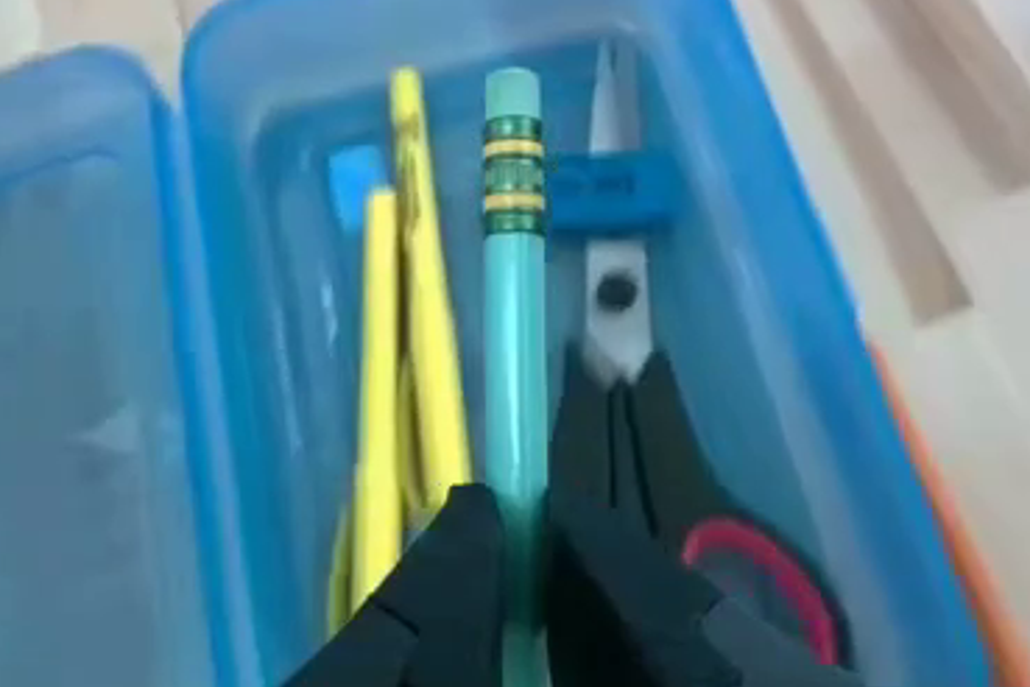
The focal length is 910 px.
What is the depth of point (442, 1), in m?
0.252
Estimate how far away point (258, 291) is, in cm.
24.9
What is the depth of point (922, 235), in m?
0.238
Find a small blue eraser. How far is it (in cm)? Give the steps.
Pixel: (609, 191)
Opposite edges: (614, 154), (614, 233)
Size in pixels = 233 − 154 = 79 px
Physical size ≈ 2.2 cm
Depth = focal length × physical size / size in pixels = 910 × 2.2 / 79 = 25.3 cm
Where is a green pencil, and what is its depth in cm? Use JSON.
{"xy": [509, 224], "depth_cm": 10.6}
